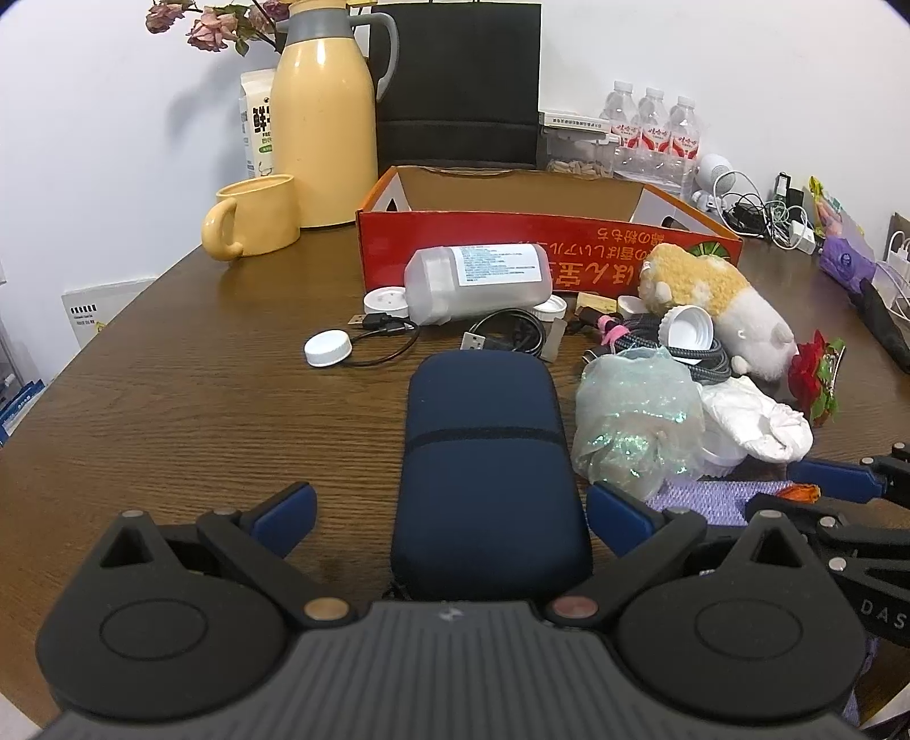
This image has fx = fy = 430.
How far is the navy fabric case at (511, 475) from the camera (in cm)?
16.8
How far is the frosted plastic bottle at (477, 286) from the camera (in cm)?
25.8
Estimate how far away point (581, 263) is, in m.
0.313
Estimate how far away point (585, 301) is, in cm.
30.7
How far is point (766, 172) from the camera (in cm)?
63.2
